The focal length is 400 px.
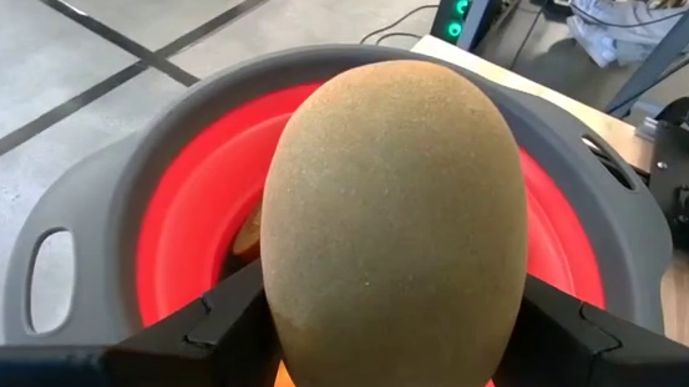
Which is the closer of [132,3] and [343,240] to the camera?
[343,240]

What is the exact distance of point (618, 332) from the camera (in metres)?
0.063

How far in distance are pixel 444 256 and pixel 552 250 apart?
0.153 metres

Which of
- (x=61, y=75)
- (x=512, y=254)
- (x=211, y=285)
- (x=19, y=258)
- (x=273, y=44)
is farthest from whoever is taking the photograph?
(x=273, y=44)

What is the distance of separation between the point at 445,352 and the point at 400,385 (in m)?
0.011

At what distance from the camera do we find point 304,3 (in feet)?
7.292

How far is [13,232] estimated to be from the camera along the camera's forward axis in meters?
1.203

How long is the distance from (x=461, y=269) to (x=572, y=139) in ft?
0.533

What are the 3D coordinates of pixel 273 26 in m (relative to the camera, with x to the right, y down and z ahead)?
(-0.358, -0.841, 2.044)

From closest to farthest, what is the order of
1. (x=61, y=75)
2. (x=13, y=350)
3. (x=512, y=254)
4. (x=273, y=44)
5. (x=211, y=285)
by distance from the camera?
(x=13, y=350), (x=512, y=254), (x=211, y=285), (x=61, y=75), (x=273, y=44)

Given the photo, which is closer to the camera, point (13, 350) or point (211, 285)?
point (13, 350)

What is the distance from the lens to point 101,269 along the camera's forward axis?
0.120m

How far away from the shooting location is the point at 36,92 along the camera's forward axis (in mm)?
1560

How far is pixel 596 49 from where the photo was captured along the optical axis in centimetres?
177.9

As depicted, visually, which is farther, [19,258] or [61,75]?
[61,75]

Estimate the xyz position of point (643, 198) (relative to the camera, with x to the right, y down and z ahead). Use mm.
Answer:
(136, 2, 183)

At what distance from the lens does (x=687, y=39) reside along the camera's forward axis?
1.071m

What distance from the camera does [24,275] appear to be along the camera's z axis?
119 mm

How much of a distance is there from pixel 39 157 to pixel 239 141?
1.566 metres

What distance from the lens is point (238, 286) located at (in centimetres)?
8.0

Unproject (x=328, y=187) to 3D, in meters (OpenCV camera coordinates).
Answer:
(-0.003, -0.001, 0.068)

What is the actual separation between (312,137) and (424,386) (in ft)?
0.157

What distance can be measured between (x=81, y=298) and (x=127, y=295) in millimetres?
12
